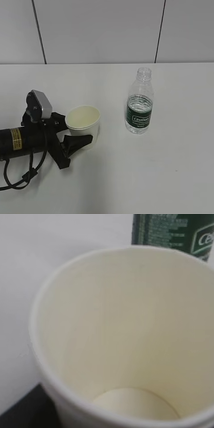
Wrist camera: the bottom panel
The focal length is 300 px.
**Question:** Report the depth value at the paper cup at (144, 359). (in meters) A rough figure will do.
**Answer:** 0.14 meters

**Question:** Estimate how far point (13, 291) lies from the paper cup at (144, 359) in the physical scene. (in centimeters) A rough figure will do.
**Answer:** 14 centimeters

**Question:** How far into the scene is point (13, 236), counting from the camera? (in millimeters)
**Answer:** 315 millimeters

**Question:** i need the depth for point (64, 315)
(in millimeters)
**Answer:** 104 millimeters

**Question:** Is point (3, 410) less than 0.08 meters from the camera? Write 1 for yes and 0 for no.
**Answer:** 0

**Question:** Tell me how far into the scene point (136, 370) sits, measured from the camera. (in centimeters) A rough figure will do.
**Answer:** 15 centimeters

